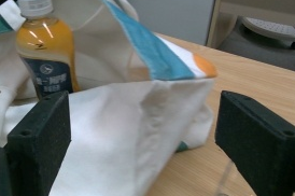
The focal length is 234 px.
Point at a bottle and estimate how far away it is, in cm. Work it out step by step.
Position in the image: (45, 53)
Opposite edges: (17, 48), (72, 37)
Size in pixels = √((72 - 17)² + (48 - 37)²) = 56 px
Real size ≈ 5.5 cm
Distance from the camera = focal length · real size / size in pixels = 234 · 5.5 / 56 = 23.0 cm
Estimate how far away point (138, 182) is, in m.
0.19
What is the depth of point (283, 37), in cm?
154.4
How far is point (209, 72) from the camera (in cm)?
23.0
